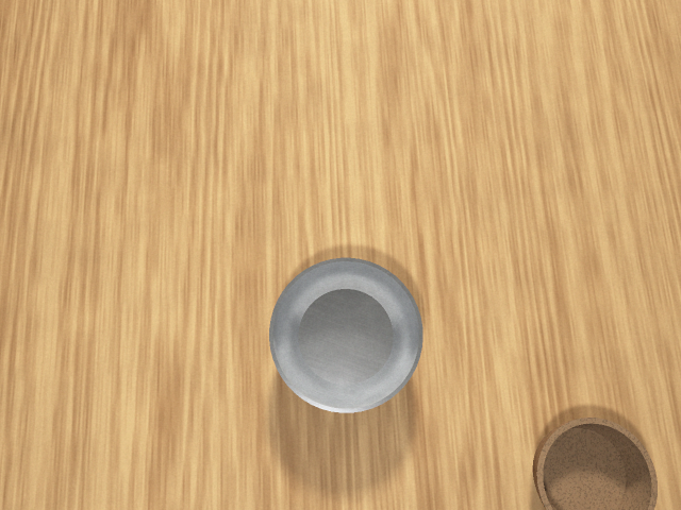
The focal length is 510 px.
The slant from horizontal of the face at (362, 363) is 0°.
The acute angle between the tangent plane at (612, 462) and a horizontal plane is 0°.
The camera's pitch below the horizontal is 77°.
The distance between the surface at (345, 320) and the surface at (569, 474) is 229 millimeters.
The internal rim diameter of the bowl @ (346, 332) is 119 millimeters.
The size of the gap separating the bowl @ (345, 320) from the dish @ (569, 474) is 120 millimeters.
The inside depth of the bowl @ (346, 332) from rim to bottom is 37 millimeters.
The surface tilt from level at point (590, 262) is 0°.
